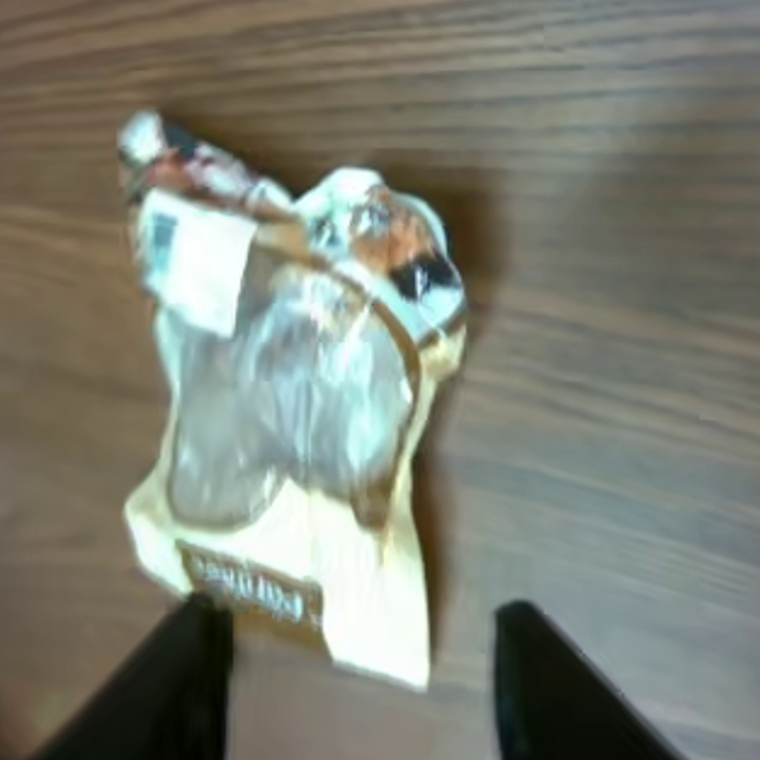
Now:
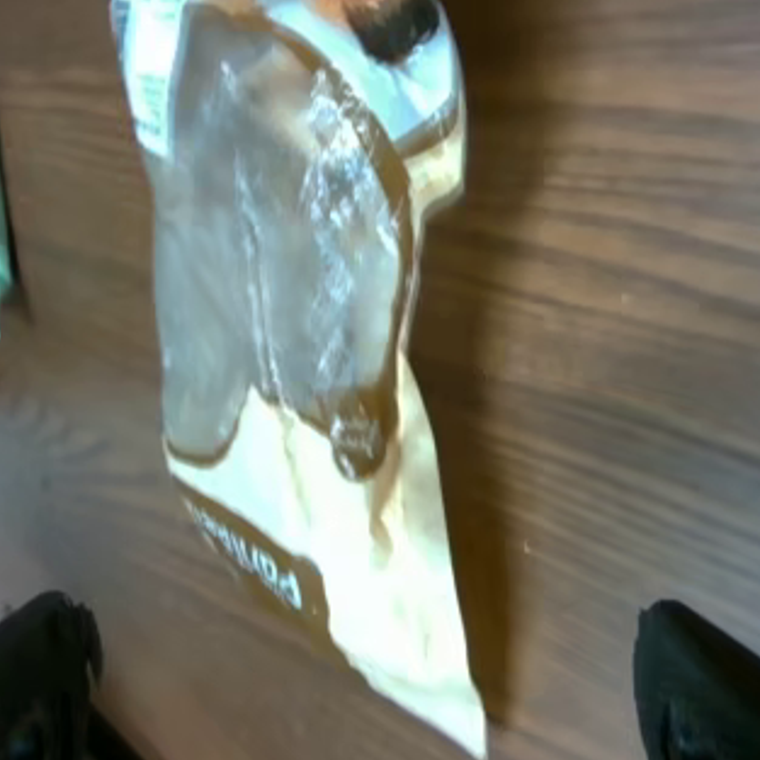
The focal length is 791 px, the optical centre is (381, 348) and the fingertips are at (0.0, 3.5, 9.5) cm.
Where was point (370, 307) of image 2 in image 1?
[392, 433]
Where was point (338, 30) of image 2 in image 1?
[381, 278]
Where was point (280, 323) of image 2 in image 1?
[321, 442]
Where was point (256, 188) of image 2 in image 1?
[313, 365]
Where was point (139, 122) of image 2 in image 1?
[182, 303]
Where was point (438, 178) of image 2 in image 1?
[437, 359]
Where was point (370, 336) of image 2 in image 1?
[389, 448]
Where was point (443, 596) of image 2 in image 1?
[415, 592]
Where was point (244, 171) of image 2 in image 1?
[303, 354]
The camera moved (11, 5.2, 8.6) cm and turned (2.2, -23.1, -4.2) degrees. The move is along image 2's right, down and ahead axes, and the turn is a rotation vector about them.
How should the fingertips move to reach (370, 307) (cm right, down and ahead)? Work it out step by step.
Same point in image 1: (392, 433)
Lens distortion: small
With the camera's turn undone = (392, 433) rotated by (-2.2, 23.1, 4.2) degrees = (724, 487)
Parallax in x = 724 − 370 = 354 px
Pixels from centre = 724 − 381 = 343 px
Depth = (focal length × move right − pixels from centre × move ahead) ÷ parallax = (791 × 11 − 343 × 8.6) ÷ 354 = (8701 − 2949.8) ÷ 354 = 5751.2 ÷ 354 = 16.2 cm
Right of the camera = (x − centre x) × depth ÷ focal length = (370 − 381) × 16.2 ÷ 791 = -0.2 cm
Down from the camera = (y − centre y) × depth ÷ focal length = (307 − 348) × 16.2 ÷ 791 = -0.8 cm
Offset = (right, down, depth) − fingertips = (-0.2, -0.8, 16.2) − (0.0, 3.5, 9.5) = (-0.2, -4.3, 6.7) cm
Between the fingers? no
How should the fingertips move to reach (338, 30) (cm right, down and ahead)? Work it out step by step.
Same point in image 1: (381, 278)
Lens distortion: small
With the camera's turn undone = (381, 278) rotated by (-2.2, 23.1, 4.2) degrees = (722, 317)
Parallax in x = 722 − 338 = 384 px
Pixels from centre = 722 − 381 = 341 px
Depth = (focal length × move right − pixels from centre × move ahead) ÷ parallax = (791 × 11 − 341 × 8.6) ÷ 384 = (8701 − 2932.6) ÷ 384 = 5768.4 ÷ 384 = 15.0 cm
Right of the camera = (x − centre x) × depth ÷ focal length = (338 − 381) × 15.0 ÷ 791 = -0.8 cm
Down from the camera = (y − centre y) × depth ÷ focal length = (30 − 348) × 15.0 ÷ 791 = -6.0 cm
Offset = (right, down, depth) − fingertips = (-0.8, -6.0, 15.0) − (0.0, 3.5, 9.5) = (-0.8, -9.5, 5.5) cm
Between the fingers? no
